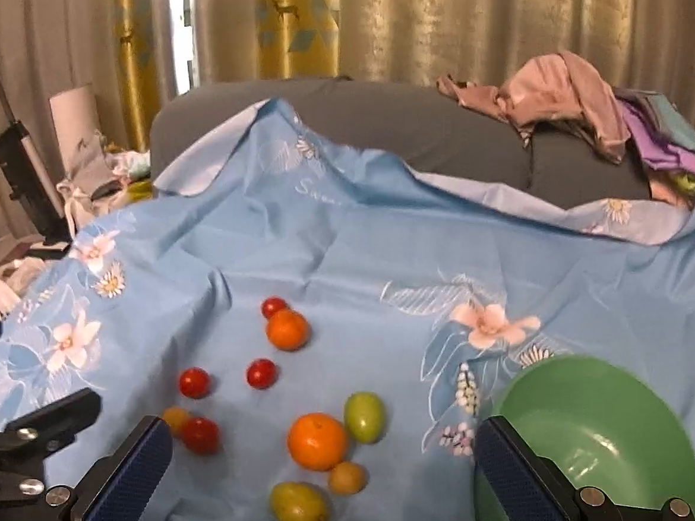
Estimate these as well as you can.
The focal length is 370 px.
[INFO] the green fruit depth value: 28.0 centimetres.
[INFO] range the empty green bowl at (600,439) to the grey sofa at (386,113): 58.6 centimetres.
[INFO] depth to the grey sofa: 57.2 centimetres.
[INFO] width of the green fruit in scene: 3.4 centimetres.
